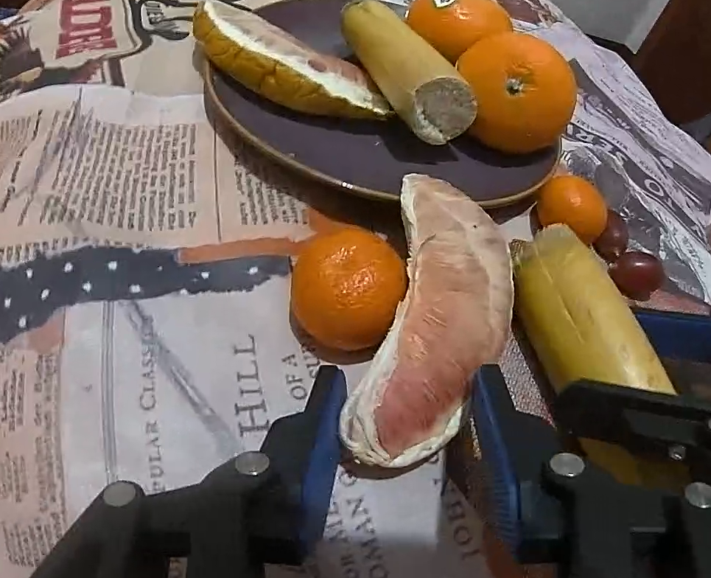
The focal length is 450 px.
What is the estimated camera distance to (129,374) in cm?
11.8

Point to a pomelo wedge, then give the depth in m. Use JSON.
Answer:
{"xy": [278, 61], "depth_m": 0.181}

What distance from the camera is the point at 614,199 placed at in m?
0.218

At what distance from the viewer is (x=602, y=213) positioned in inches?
7.06

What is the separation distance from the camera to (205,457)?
11.2 centimetres

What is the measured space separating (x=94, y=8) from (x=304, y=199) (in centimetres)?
22.5

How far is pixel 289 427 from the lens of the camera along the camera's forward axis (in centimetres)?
9.6

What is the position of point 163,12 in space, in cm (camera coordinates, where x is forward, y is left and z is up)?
(25.9, 14.4, 19.2)

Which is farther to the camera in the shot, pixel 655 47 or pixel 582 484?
pixel 655 47

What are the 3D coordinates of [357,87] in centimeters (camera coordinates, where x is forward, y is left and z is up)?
(20.2, 0.1, 9.6)

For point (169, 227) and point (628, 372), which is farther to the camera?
point (169, 227)

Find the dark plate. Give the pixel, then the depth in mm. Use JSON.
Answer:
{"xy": [293, 157], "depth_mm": 171}

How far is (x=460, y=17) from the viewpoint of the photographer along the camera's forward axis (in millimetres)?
207

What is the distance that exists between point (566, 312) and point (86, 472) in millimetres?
152

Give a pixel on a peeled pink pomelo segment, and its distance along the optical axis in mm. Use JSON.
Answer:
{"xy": [448, 297], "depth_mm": 130}

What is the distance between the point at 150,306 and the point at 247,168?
7.7 cm

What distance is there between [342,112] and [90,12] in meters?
0.203

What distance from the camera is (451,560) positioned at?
0.348 ft

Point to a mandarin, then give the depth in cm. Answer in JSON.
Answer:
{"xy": [348, 297], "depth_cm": 12.6}

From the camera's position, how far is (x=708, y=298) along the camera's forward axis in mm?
187

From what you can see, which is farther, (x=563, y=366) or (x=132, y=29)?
(x=132, y=29)
